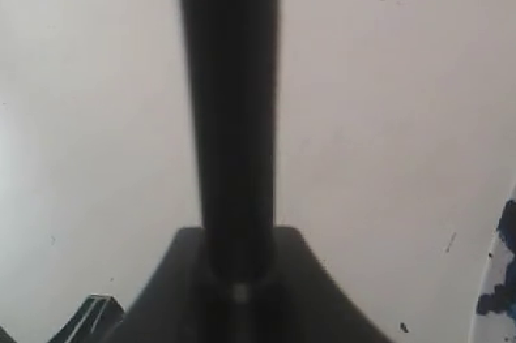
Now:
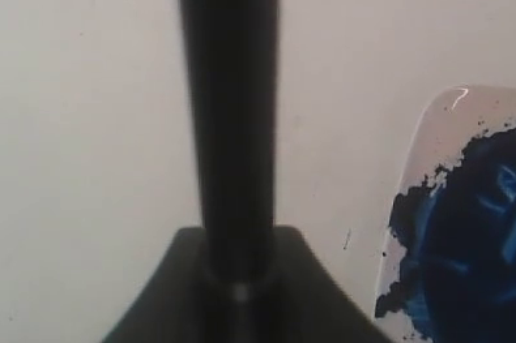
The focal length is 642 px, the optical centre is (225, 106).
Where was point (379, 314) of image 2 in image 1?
[481, 313]
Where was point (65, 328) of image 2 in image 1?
hidden
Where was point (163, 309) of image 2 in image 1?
on the gripper
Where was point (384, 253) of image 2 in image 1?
[491, 254]
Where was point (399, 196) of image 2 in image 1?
[510, 202]
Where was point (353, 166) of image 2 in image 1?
[462, 173]
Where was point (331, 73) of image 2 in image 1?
[445, 85]
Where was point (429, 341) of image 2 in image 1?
out of view
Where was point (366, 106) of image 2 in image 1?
[480, 117]
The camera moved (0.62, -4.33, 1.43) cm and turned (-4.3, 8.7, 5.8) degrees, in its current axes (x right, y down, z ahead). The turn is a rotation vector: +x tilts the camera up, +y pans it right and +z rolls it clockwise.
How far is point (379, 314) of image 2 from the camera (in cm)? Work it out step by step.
In image 1: (481, 313)
Lens distortion: small
With the camera's turn undone = (481, 313) rotated by (4.3, -8.7, -5.8) degrees = (386, 232)
Parallax in y = 232 - 314 = -82 px
Pixels from centre = 232 - 106 = 126 px
Depth = (focal length × move down - pixels from centre × move ahead) / parallax = (642 × (-4.33) - 126 × 1.43) / (-82) = (-2779.86 - 180.18) / (-82) = -2960.04 / (-82) = 36.1 cm
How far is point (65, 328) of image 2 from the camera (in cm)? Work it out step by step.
In image 1: hidden, so can't triangulate
Depth by eye ≈ 41.9 cm
